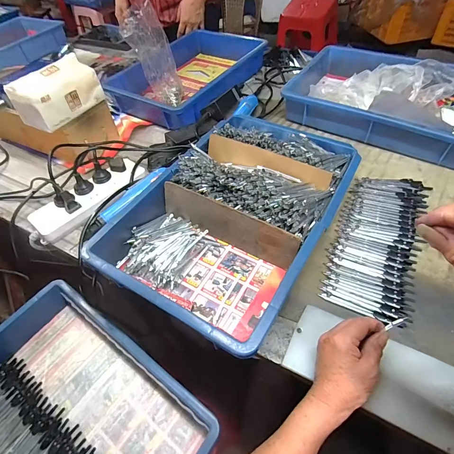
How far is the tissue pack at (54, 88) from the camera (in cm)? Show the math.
Edge pixels: (17, 114), (96, 74)
Real span ~ 18.6 cm
Span in the image = sqrt((96 - 17)**2 + (114 - 74)**2) = 89 px
Focal length ~ 290 px
Depth = focal length * real span / span in the image = 290 * 18.6 / 89 = 60.6 cm
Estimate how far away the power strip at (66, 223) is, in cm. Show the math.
Edge pixels: (30, 224), (135, 163)
Real span ~ 24.3 cm
Span in the image = sqrt((135 - 30)**2 + (224 - 163)**2) = 121 px
Depth = focal length * real span / span in the image = 290 * 24.3 / 121 = 58.2 cm
